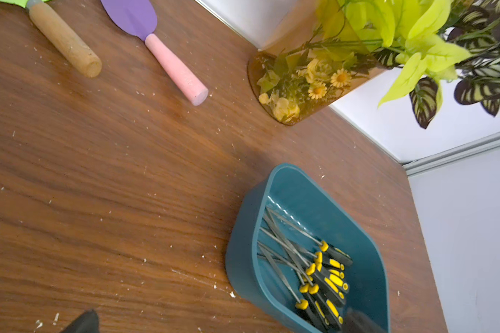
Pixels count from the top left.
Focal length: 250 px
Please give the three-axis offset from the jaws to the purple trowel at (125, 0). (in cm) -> left 12.1, up 13.2 and forward 32.4
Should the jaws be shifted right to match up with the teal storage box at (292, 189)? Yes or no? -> Yes.
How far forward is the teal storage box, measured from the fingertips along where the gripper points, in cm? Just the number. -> 24.4
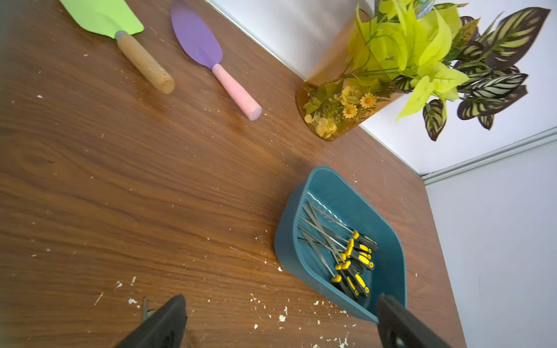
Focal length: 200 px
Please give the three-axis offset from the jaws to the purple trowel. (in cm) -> left 13.2, up 14.6 and forward 32.6
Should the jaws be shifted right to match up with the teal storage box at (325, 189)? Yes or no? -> Yes.
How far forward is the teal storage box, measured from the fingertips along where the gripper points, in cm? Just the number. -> 25.1
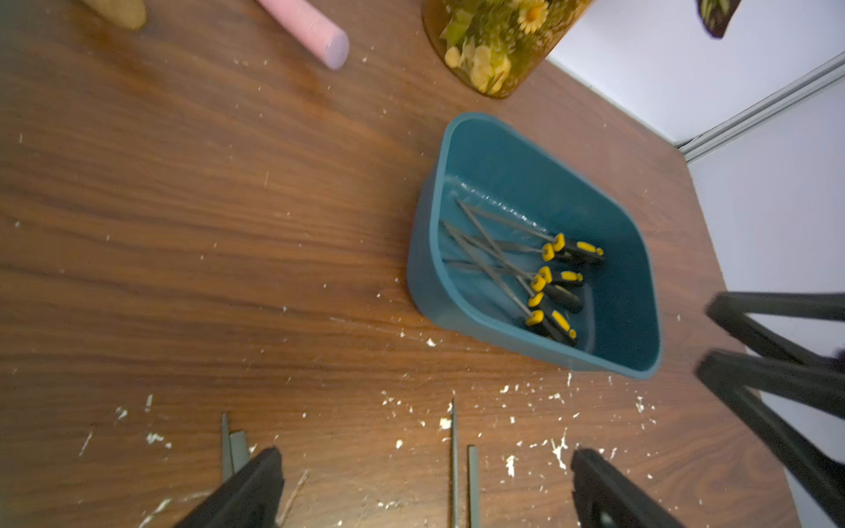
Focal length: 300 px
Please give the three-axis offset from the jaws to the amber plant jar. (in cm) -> right 7.0, up 16.3 and forward 31.6
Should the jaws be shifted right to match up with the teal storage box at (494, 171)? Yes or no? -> Yes.
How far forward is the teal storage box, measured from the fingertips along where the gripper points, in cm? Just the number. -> 22.8
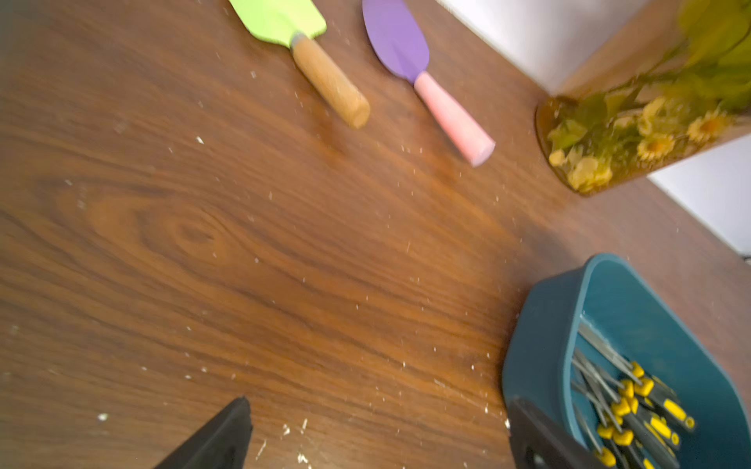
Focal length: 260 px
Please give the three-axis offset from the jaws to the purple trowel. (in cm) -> right 2.3, up 15.1 and forward 27.9
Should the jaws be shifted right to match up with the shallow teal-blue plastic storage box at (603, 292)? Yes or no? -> Yes.
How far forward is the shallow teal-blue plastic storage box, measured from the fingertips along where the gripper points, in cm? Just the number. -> 15.5
